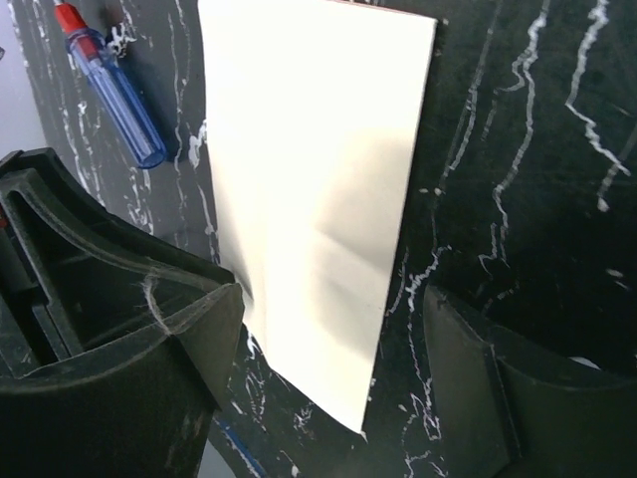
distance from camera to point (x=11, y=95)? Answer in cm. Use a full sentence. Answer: Point (x=11, y=95) appears at a camera distance of 52.5 cm.
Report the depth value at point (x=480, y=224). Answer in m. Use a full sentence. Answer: The z-distance from the camera to point (x=480, y=224) is 0.127 m.
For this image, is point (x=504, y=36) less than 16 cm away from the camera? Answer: yes
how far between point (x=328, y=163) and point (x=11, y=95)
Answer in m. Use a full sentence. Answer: distance from point (x=328, y=163) to point (x=11, y=95) is roughly 0.523 m
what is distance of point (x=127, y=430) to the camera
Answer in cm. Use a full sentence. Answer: In camera coordinates, point (x=127, y=430) has a depth of 7.5 cm.
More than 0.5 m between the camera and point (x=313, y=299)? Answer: no
